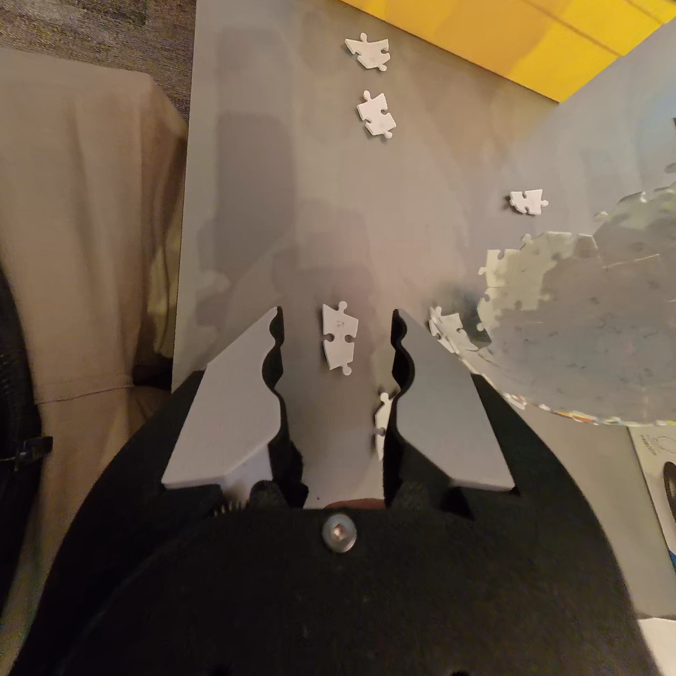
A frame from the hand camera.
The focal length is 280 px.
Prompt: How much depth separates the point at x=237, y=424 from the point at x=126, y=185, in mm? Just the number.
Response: 98

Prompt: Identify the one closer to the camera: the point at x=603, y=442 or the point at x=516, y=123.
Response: point at x=603, y=442

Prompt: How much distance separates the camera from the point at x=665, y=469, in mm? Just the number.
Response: 224

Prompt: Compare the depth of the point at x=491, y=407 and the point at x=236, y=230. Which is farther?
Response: point at x=236, y=230

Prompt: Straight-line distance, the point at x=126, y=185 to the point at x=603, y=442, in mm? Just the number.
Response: 393

